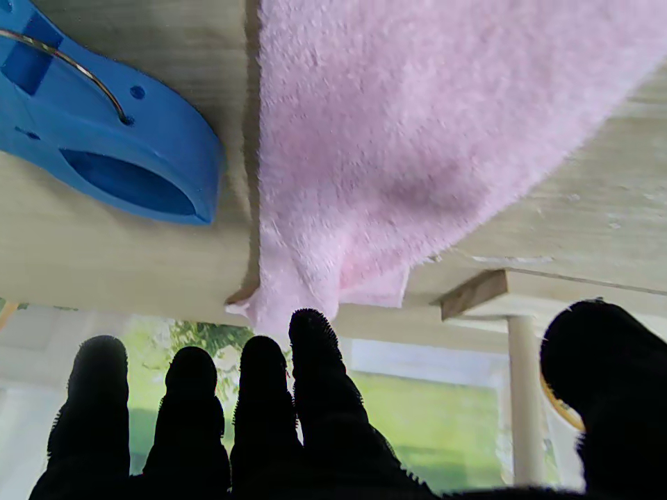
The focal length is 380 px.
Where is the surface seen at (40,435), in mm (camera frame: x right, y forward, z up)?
(-367, 424, -235)

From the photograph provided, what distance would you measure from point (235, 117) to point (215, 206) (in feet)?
0.115

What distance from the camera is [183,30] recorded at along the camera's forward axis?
0.104 meters

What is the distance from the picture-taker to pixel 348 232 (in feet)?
0.533

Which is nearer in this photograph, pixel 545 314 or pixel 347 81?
pixel 347 81

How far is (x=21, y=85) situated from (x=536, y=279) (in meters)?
0.256

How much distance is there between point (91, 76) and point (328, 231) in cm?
9.9

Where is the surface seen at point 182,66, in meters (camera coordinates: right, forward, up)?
(-0.048, 0.115, 0.059)

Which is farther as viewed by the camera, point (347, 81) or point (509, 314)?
point (509, 314)

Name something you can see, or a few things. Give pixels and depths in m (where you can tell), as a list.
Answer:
- towel (417, 153)
- blue clothes peg (48, 132): 0.106 m

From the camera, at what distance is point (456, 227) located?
0.507 ft

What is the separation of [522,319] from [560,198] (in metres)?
0.125

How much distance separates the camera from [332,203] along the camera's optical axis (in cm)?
14.7

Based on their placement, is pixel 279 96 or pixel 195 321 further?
pixel 195 321

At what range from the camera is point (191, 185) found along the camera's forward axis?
0.129m

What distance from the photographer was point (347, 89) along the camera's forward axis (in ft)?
0.343

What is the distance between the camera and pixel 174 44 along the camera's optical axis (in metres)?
0.108

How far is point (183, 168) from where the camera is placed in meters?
0.123
